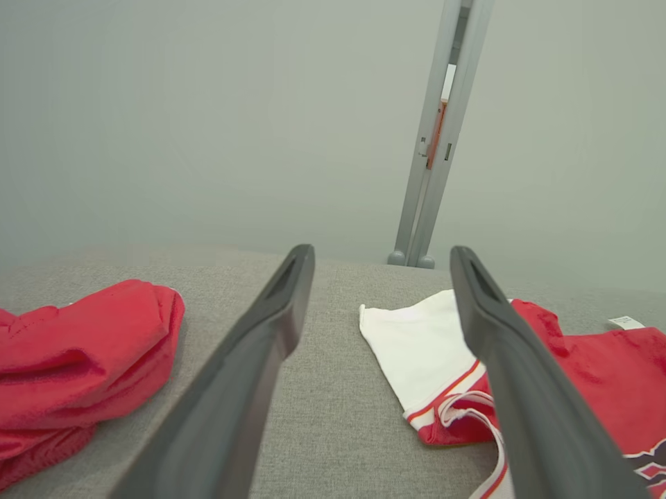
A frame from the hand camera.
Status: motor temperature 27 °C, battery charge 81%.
Q1. Which one is deeper in the image, the jersey at x=620, y=374 or the surface at x=42, y=206?
A1. the surface at x=42, y=206

Q2. Quick one: depth of the red garment at x=44, y=354?
A2. 7.4 inches

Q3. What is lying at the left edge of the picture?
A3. A crumpled red cloth

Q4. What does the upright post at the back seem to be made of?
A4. It seems to be made of grey metal.

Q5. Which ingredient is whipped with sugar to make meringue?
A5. Egg whites

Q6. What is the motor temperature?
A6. 27 °C

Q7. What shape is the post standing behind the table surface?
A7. It is long, straight and narrow, leaning slightly to one side.

